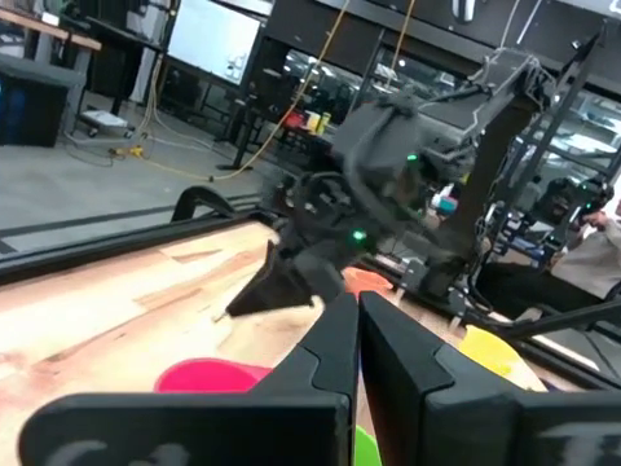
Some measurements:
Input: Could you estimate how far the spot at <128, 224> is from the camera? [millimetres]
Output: 2640mm
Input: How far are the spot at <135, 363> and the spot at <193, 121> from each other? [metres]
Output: 4.471m
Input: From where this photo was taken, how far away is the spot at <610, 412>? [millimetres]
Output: 34mm
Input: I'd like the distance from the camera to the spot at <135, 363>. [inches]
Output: 13.8in
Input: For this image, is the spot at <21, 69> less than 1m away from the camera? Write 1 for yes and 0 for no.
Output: 0
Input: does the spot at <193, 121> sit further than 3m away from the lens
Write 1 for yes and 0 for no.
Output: 1
